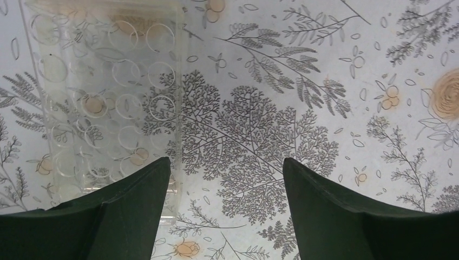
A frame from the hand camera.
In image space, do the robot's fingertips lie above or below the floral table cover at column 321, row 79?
below

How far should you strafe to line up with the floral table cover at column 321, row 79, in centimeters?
right by 6.7

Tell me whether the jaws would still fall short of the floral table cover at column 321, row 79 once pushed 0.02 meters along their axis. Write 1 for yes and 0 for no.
1

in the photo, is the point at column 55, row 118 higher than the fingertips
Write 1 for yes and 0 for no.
1

